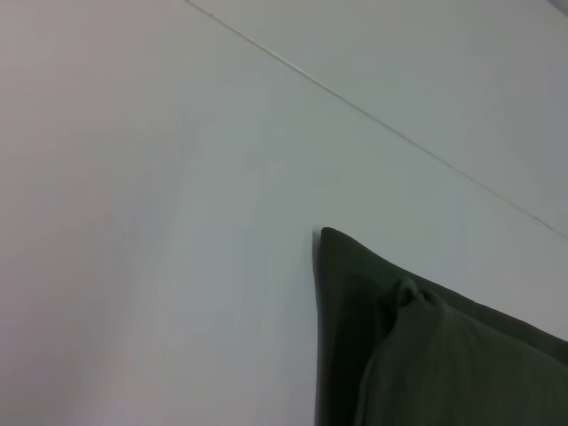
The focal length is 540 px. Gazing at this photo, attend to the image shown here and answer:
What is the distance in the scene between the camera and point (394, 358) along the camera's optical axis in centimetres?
23.9

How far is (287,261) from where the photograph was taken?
0.25 metres

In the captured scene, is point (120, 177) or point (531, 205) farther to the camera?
point (531, 205)

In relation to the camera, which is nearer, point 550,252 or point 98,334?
point 98,334

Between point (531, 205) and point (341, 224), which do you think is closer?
point (341, 224)

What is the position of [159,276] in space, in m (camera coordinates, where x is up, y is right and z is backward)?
(-0.023, -0.045, -0.207)

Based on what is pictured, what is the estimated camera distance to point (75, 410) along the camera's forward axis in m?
0.17

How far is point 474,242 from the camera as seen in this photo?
338mm

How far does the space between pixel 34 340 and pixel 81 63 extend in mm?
134

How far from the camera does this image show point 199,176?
0.25m

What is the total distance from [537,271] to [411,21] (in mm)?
255

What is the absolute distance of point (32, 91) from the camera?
225 mm

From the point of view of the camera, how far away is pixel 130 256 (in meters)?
0.21

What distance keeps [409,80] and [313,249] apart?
219 millimetres

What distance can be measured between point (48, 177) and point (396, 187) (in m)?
0.20

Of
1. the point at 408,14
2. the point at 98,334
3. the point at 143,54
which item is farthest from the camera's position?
the point at 408,14

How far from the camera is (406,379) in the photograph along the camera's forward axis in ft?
0.78

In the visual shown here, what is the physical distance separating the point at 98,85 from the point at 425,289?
0.19 m

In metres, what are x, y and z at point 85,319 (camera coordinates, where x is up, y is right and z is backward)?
(-0.035, -0.065, -0.183)

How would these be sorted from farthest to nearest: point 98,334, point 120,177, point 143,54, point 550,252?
point 550,252 → point 143,54 → point 120,177 → point 98,334

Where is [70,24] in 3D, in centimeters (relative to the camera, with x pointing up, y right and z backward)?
(9.1, -9.9, -26.0)

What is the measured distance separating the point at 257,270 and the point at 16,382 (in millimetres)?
103

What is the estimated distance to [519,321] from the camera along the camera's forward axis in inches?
12.20
